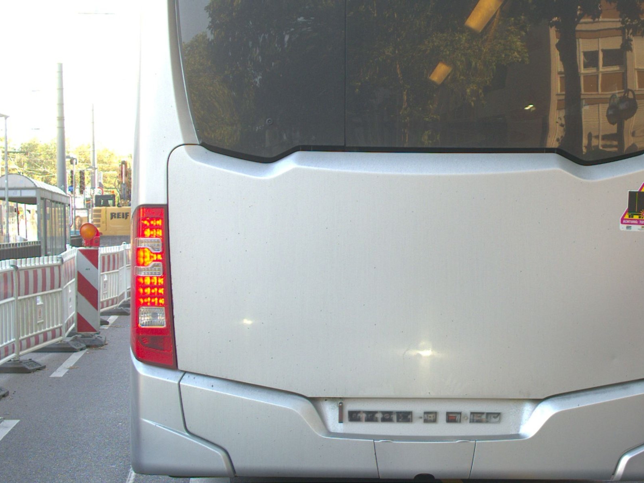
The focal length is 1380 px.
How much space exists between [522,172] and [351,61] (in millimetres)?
842

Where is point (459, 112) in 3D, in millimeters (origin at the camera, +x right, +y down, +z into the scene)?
(571, -528, 5696)

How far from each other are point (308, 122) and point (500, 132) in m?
0.79

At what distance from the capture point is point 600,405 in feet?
18.8

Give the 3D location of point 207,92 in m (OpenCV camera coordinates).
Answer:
(-0.47, -0.61, 5.72)

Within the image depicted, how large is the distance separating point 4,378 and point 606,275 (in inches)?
347

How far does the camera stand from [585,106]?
570 cm

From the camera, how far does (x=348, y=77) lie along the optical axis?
567 centimetres

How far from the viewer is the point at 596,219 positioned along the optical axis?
567 cm

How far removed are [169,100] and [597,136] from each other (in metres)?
1.77

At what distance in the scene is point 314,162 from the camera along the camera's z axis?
20.2ft

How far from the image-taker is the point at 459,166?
5.68 meters

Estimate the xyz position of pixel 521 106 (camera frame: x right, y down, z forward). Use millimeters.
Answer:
(821, -553, 5660)

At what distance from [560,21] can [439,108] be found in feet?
2.01

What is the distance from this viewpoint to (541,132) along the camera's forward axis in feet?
18.6

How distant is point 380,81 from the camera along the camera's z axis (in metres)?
5.68

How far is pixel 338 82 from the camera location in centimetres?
570

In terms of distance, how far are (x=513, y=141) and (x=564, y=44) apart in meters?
0.45
